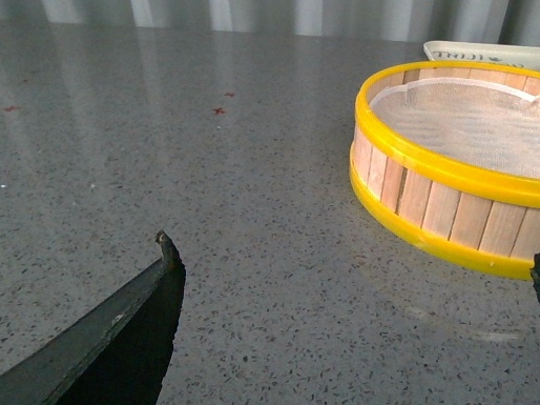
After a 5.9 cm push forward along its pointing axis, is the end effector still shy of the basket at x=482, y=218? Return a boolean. true
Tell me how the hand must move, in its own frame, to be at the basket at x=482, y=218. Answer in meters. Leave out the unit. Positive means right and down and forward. +0.085, +0.069, +0.116
